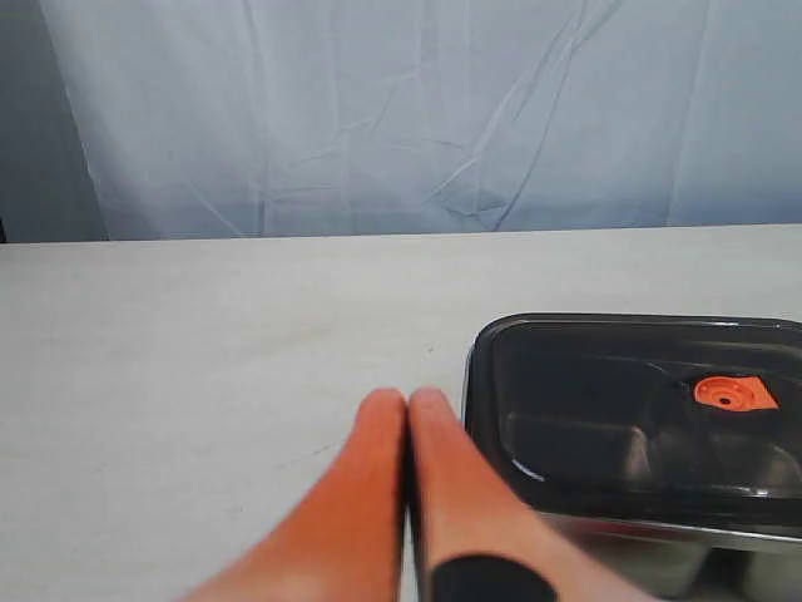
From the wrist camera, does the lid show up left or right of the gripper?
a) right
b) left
a

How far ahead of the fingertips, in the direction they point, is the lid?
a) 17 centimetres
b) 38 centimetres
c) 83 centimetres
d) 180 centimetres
a

